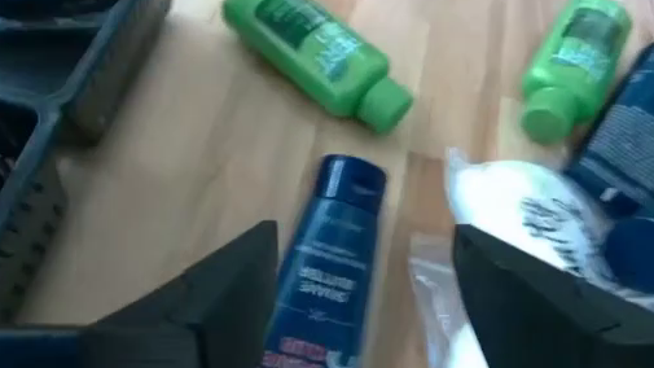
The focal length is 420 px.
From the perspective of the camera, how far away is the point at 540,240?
151mm

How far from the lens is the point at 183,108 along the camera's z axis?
193 millimetres

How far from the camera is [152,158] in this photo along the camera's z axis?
18.0 cm

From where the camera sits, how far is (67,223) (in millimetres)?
163

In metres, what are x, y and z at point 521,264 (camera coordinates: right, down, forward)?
(0.037, 0.015, 0.079)

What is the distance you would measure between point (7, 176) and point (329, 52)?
0.128 m

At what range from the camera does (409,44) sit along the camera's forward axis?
9.08 inches

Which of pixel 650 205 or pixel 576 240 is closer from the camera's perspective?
pixel 576 240

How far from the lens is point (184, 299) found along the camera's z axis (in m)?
0.066

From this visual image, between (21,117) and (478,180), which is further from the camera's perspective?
(478,180)

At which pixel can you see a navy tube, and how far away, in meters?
[325,279], 0.148 meters

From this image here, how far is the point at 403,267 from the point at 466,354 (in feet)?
0.140

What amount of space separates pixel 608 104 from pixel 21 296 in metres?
0.269

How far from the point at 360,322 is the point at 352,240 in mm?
29

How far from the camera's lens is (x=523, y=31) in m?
0.249

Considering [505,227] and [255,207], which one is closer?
[505,227]

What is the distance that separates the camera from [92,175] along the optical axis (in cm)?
17.3

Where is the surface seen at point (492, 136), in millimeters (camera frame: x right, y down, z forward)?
(84, -24, 212)
